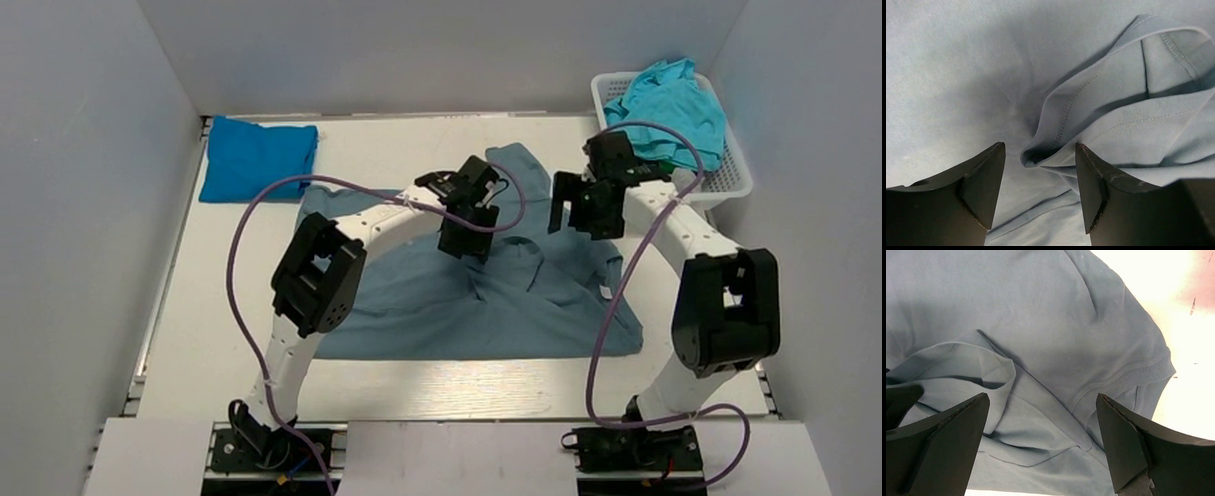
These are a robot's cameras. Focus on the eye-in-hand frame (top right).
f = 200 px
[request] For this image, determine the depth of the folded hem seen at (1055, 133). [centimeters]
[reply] I'd say 15.0 cm.
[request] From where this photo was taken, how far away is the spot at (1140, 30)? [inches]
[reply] That's 5.1 in.
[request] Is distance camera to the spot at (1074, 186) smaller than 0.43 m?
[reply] yes
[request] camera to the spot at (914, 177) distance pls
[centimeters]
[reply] The spot at (914, 177) sits about 17.2 cm away.
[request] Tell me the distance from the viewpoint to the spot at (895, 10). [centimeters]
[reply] About 11.5 cm from the camera.
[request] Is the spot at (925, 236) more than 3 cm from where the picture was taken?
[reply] yes
